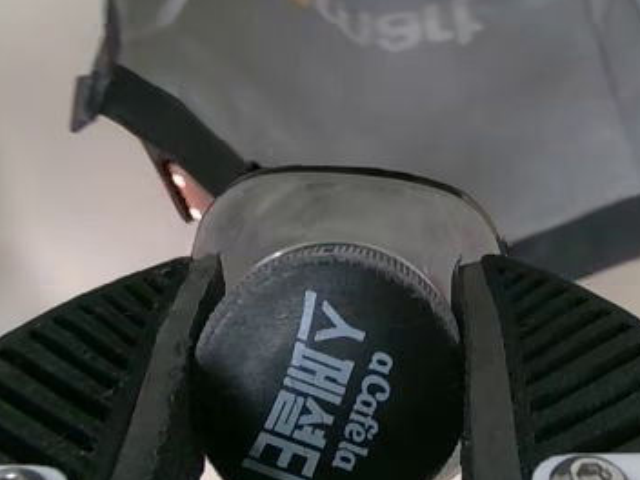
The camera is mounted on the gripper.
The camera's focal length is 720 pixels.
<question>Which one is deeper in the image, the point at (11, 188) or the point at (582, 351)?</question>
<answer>The point at (11, 188) is more distant.</answer>
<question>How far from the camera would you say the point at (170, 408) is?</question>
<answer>About 8.6 cm from the camera.</answer>
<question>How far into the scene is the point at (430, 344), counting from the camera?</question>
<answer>About 9.5 cm from the camera.</answer>
